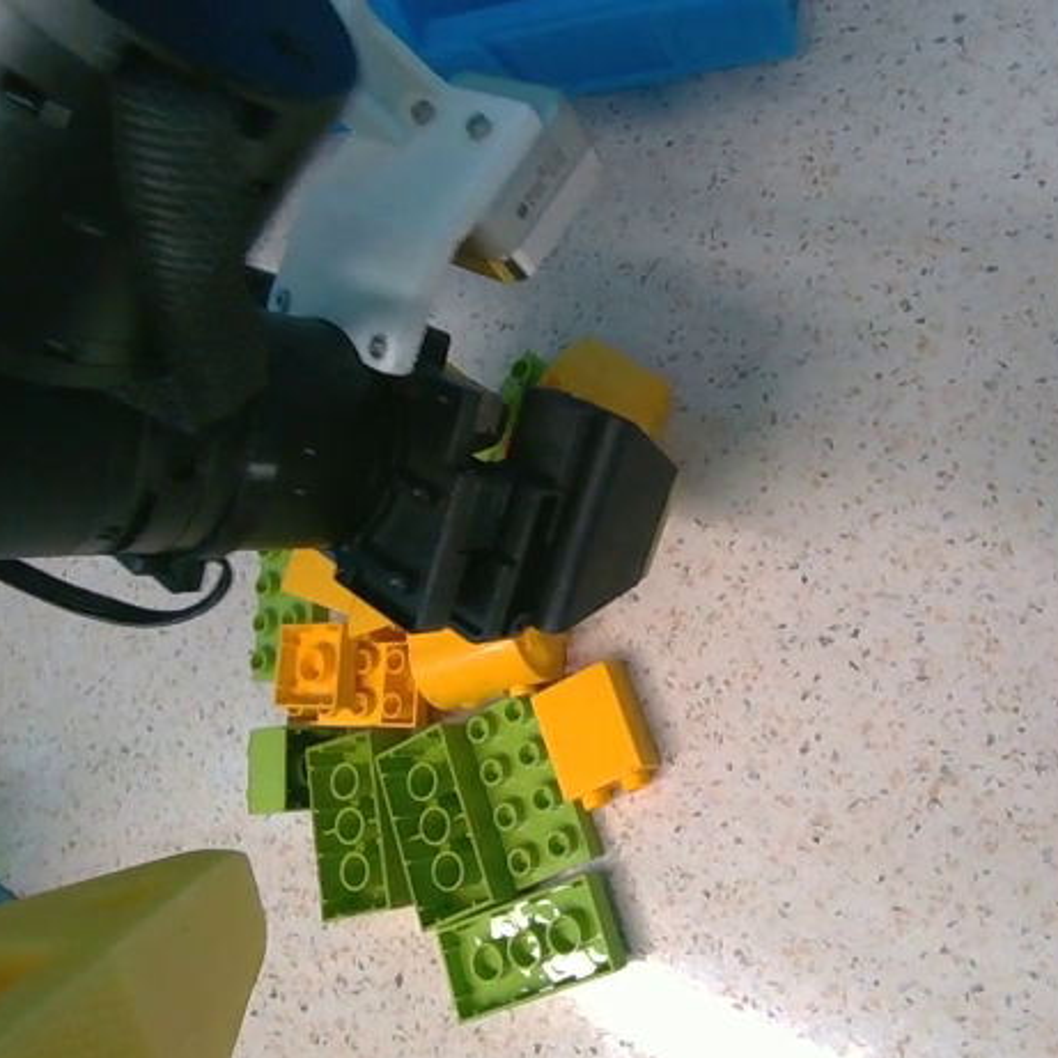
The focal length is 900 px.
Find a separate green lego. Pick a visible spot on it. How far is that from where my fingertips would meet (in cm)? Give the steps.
Where the fingertips would meet: pixel (666, 893), depth ≈ 9.3 cm
Separate green lego: pixel (554, 939), depth ≈ 29.4 cm
Forward = object depth - fingertip depth = 29.4 - 9.3 = 20.1 cm
Right of the fingertips ≈ -3.4 cm
Down from the fingertips ≈ 9.0 cm
Straight-line distance = sqrt(forward^2 + right^2 + down^2) = sqrt(20.1^2 + (-3.4)^2 + 9.0^2) = 22.3 cm
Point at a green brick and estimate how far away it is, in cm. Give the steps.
Location: (545, 831)
Edges: (494, 706), (561, 872)
Span in the image = sqrt((561 - 494)^2 + (872 - 706)^2) = 179 px
Actual span ≈ 6.2 cm
Depth = focal length * actual span / span in the image = 900 * 6.2 / 179 = 31.2 cm
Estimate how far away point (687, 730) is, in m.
0.300
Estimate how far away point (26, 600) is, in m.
0.468
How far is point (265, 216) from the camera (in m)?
0.132
